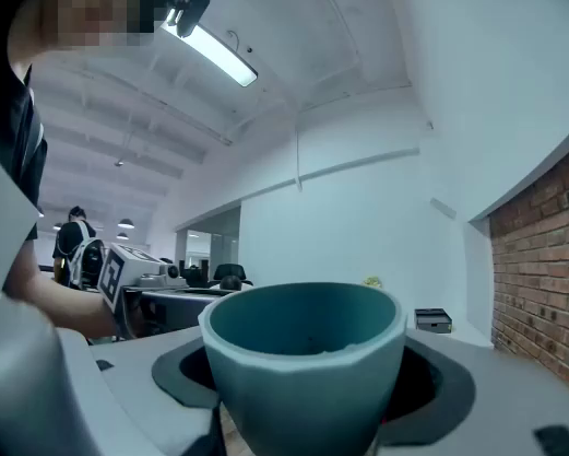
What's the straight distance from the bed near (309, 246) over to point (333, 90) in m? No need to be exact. not visible
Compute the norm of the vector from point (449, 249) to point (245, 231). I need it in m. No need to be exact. 2.3
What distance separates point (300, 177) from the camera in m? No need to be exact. 1.8
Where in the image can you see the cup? (306, 388)
